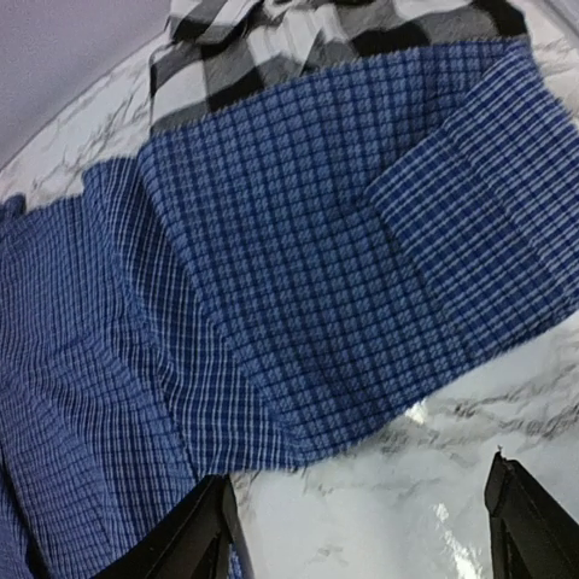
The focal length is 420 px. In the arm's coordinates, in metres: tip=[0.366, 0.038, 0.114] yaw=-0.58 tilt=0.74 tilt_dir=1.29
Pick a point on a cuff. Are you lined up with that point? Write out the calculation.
Cuff: pixel (538, 217)
Going straight down, the gripper lands at: (406, 441)
Offset right in the image ≈ 0.070 m
Offset up in the image ≈ 0.101 m
Image right, in the arm's axes = (cos(yaw), sin(yaw)) = (cos(-0.58), sin(-0.58)) = (0.836, -0.548)
Image up, in the arm's axes = (-sin(yaw), cos(yaw)) = (0.548, 0.836)
Move = offset right × image right + offset up × image up = 0.070 × (0.836, -0.548) + 0.101 × (0.548, 0.836) = (0.114, 0.046) m
New position = tip + move = (0.366, 0.038) + (0.114, 0.046) = (0.480, 0.084) m
Distance to move = √(0.114² + 0.046²) = 0.123 m
Lined up (within 0.02 m)? 0.123 ≥ 0.02, so no
